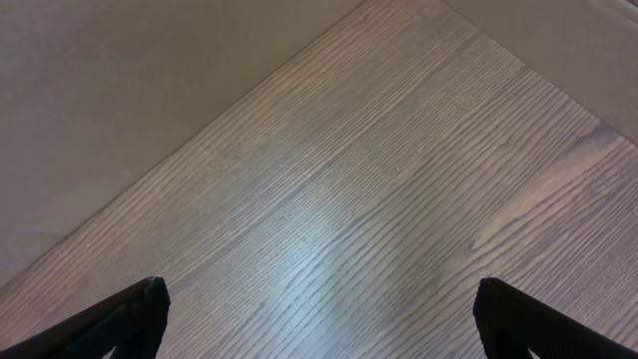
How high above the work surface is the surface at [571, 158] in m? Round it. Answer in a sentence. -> It's 0.00 m up.
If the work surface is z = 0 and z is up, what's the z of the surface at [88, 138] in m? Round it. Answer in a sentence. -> Its height is 0.12 m.
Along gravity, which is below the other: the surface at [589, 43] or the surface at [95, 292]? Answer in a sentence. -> The surface at [95, 292] is lower.
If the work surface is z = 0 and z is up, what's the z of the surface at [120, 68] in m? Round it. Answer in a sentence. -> It's 0.17 m up.
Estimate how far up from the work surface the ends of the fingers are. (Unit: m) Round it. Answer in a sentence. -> The drop is 0.33 m.
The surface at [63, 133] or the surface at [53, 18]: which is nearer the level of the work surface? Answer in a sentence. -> The surface at [63, 133] is lower.
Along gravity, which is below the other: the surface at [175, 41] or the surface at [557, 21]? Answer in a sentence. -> It's the surface at [557, 21].
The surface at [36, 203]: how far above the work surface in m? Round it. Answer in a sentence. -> It's 0.09 m up.
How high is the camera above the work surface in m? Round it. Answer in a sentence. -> It's 0.43 m up.
